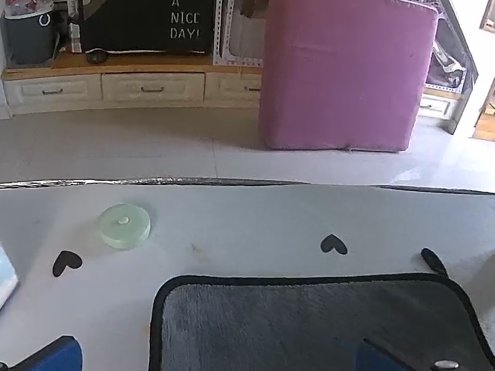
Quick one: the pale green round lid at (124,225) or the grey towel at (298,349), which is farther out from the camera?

the pale green round lid

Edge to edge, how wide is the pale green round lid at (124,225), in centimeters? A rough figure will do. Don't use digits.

five centimetres

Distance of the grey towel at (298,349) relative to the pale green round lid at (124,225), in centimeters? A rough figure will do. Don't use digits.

nineteen centimetres

